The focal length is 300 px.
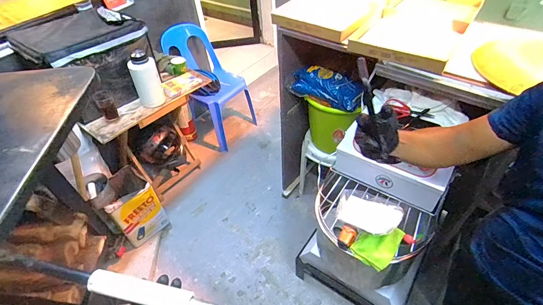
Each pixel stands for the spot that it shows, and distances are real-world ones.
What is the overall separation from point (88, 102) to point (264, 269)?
3.932 feet

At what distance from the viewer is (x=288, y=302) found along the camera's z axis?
4.889ft

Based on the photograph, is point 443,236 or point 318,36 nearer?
point 318,36

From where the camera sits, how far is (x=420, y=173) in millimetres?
929

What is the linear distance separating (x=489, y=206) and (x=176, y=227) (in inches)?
61.95

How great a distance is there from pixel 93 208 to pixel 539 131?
1.597m

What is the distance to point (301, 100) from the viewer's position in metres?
1.451

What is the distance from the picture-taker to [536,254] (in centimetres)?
61.7

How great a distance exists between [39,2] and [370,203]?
102.47 inches

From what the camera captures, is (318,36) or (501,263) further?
(318,36)

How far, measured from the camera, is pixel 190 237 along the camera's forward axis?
178.3cm

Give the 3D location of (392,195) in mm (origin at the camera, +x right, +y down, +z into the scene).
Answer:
(418, 148, 1042)

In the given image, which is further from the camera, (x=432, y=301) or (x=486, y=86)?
(x=432, y=301)

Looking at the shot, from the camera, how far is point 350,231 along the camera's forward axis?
0.995m

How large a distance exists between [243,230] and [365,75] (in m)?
1.129

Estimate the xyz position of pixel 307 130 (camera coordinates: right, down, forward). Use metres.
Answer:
(0.193, -0.119, 1.631)

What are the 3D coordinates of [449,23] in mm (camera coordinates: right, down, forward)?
(717, -522, 1215)

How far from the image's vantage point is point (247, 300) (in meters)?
1.515

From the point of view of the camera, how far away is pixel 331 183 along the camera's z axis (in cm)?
117.6

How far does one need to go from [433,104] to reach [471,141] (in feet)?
1.152

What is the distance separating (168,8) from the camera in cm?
195.7

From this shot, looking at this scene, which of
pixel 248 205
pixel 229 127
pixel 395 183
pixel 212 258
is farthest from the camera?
pixel 229 127

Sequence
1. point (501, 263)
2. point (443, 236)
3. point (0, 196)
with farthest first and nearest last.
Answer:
point (443, 236) → point (501, 263) → point (0, 196)
